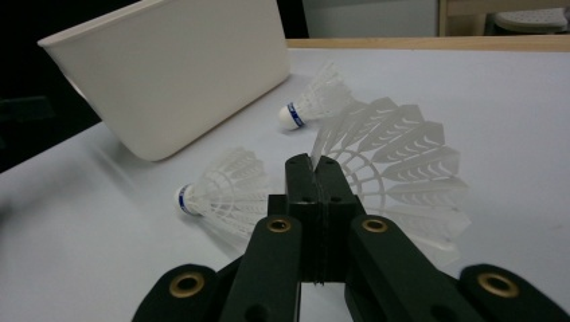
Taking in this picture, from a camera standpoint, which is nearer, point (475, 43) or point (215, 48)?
point (215, 48)

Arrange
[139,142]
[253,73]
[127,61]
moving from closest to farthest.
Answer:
[127,61] < [139,142] < [253,73]

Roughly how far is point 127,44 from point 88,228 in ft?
0.58

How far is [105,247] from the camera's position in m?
0.25

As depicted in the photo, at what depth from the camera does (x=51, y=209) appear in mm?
324

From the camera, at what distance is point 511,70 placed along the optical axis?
0.925 feet

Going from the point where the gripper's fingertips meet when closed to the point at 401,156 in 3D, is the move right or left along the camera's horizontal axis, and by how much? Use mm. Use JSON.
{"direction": "right", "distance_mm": 54}

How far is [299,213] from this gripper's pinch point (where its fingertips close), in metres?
0.03

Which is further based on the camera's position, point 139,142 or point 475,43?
point 475,43

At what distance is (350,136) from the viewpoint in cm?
16.1

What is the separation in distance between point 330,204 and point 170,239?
194 millimetres

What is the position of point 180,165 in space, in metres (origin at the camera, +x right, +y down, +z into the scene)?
(-0.114, 0.006, 0.321)

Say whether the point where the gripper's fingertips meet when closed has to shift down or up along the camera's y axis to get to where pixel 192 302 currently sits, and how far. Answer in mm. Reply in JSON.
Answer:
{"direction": "down", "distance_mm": 19}

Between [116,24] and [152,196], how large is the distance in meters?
0.16

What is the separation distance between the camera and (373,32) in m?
1.48

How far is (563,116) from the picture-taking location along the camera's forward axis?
8.50 inches

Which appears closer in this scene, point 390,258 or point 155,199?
point 390,258

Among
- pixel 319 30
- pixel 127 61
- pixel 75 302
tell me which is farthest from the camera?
pixel 319 30

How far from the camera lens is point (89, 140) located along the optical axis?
1.514 ft

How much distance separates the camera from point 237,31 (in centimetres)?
33.3

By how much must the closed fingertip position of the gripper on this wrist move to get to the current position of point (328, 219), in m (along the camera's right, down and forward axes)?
(0.003, 0.009, -0.034)

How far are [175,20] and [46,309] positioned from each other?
0.871ft

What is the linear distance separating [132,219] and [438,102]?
307 millimetres

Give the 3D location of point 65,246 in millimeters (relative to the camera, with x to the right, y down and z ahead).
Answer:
(-201, 79, 266)

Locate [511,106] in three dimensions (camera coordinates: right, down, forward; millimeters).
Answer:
(188, -45, 241)

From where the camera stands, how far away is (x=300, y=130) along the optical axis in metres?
0.31

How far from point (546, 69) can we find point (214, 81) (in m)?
0.33
